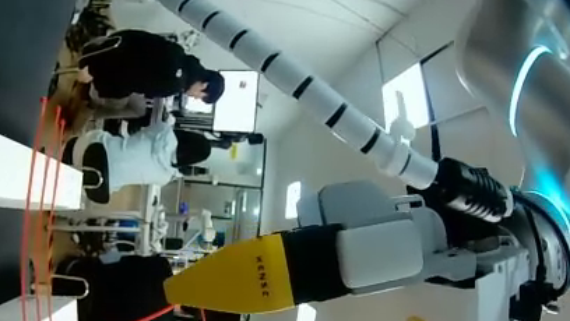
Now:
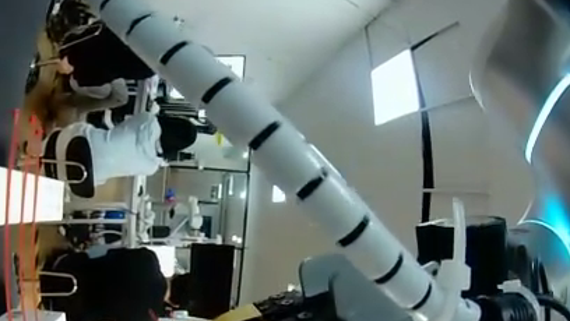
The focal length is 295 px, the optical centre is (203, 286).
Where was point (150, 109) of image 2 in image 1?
[166, 120]
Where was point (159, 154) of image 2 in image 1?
[174, 164]
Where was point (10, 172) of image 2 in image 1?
[35, 153]
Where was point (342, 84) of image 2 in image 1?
[355, 100]
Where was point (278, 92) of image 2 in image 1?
[292, 109]
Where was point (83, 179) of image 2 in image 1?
[98, 184]
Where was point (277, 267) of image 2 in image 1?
hidden
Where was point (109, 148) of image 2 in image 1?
[125, 155]
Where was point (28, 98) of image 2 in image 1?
[47, 105]
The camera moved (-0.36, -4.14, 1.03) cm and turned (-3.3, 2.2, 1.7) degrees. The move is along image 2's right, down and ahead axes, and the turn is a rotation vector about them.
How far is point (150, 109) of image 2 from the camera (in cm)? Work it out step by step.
Same point in image 1: (166, 120)
Lens distortion: too large to triangulate
Depth by eye ≈ 170.3 cm
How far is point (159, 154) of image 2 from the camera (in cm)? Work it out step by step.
Same point in image 1: (174, 164)
Lens distortion: too large to triangulate
Depth by eye ≈ 142.4 cm
